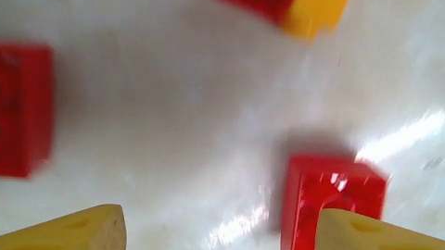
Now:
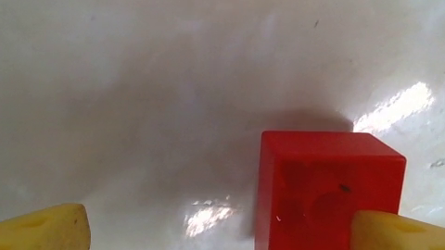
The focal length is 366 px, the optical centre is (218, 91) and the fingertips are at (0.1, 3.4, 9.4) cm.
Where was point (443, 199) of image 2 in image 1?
[435, 191]
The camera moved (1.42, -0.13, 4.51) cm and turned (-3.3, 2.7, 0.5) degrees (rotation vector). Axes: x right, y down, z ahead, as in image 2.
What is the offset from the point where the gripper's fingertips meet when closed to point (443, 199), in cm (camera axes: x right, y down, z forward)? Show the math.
Match in image 1: (435, 191)
Lens distortion: small
With the camera's turn undone = (435, 191) rotated by (3.3, -2.7, -0.5) degrees = (410, 165)
Disparity in y = 165 - 199 = -34 px
Pixels from centre = 165 - 91 = 74 px
Depth = (focal length * move down - pixels from centre * move ahead) / disparity = (366 * (-0.13) - 74 * 4.51) / (-34) = (-47.58 - 333.74) / (-34) = -381.32 / (-34) = 11.2 cm
Right of the camera = (x - centre x) * depth / focal length = (443 - 218) * 11.2 / 366 = 6.9 cm
Down from the camera = (y - centre y) * depth / focal length = (199 - 91) * 11.2 / 366 = 3.3 cm
From the fingertips = (right, down, depth) - fingertips = (6.9, 3.3, 11.2) - (0.1, 3.4, 9.4) = (6.8, -0.1, 1.8) cm
Between the fingers? no
